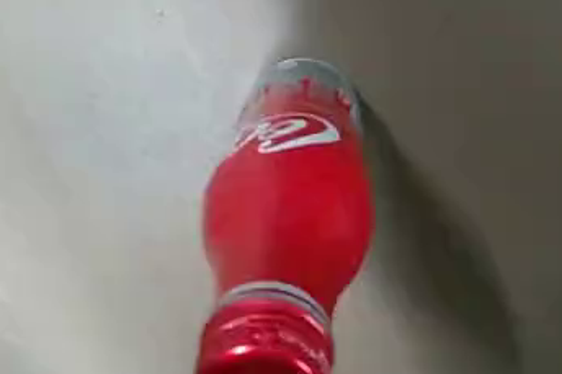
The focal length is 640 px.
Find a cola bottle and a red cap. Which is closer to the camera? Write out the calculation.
Cola bottle: at (288, 204), depth: about 15.8 cm
Red cap: at (267, 351), depth: about 11.7 cm
Comparison: 11.7 < 15.8
Closer to the camera: red cap
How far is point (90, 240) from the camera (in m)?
0.328
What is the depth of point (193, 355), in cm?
35.6
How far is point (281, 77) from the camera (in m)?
0.257
